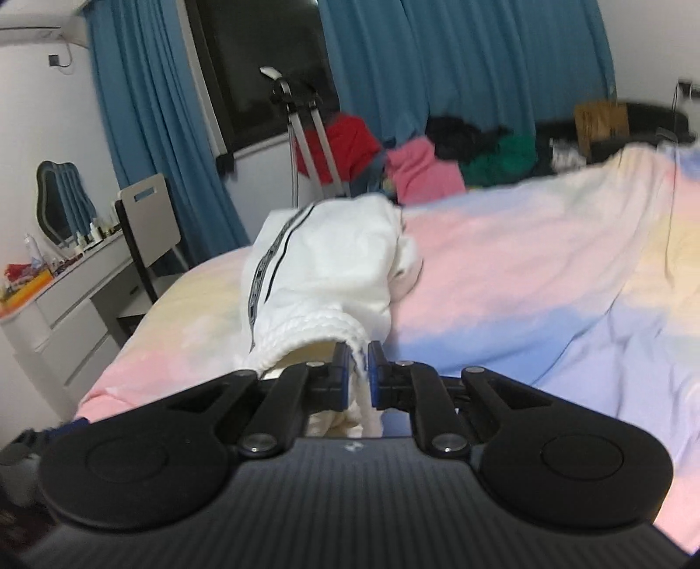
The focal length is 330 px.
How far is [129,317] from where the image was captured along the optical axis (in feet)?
4.32

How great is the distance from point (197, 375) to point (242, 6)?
2.03m

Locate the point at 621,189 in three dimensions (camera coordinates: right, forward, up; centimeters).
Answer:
(54.6, 50.2, 17.9)

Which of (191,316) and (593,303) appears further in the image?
(191,316)

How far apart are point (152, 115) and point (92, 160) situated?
500 mm

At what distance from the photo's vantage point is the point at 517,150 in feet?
3.63

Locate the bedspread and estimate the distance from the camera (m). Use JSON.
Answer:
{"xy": [547, 280], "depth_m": 0.380}

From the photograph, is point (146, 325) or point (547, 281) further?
point (146, 325)

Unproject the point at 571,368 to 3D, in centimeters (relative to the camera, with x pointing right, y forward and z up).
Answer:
(20.6, 25.9, -9.0)

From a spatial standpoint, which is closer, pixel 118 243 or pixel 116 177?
pixel 118 243

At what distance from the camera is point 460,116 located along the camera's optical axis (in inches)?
58.49

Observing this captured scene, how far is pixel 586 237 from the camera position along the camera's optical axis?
431 millimetres

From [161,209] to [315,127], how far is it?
801 millimetres

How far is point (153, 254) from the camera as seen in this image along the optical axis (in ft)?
4.09

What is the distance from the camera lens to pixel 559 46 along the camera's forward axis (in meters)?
1.18

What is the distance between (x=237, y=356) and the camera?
0.40 meters

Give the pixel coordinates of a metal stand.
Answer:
(302, 127)

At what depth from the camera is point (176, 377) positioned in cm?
39.5

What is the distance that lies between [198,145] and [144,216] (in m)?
0.61
